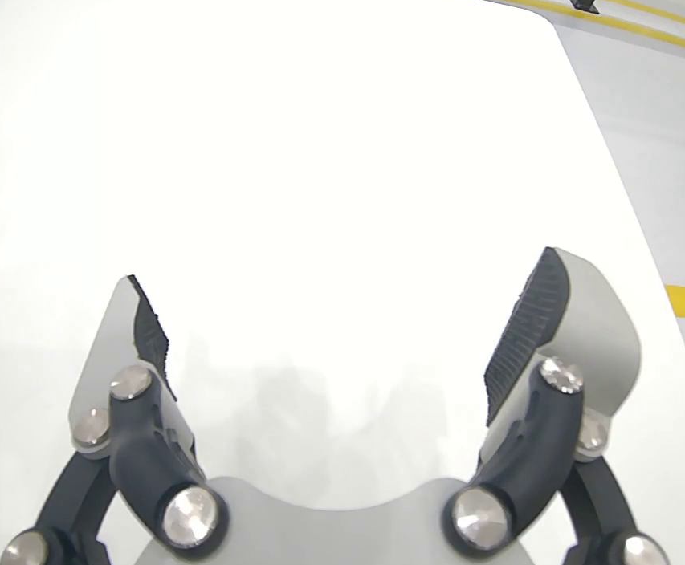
Looking at this photo, what's the depth of pixel <413, 201>? Answer in meters.
Answer: 0.244
How much extra depth does pixel <221, 44> have over pixel <259, 162>? Answer in meters.
Answer: 0.048
Need the farther of pixel <674, 441> and pixel <26, 426> from the camera.
Answer: pixel <674, 441>
Find the distance between pixel <592, 15> and the camera. Answer in meters.
Answer: 1.751
